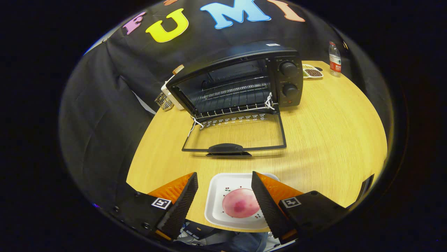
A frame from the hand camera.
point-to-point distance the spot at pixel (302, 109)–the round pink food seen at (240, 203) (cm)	30.2
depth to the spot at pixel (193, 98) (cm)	33.4
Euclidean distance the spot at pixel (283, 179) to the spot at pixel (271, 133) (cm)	12.7
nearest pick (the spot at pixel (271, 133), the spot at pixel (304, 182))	spot at pixel (304, 182)
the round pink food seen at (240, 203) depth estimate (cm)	18.1
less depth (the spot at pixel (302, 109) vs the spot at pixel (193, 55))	spot at pixel (302, 109)
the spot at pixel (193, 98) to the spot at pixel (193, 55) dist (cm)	45.7
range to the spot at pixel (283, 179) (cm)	19.3
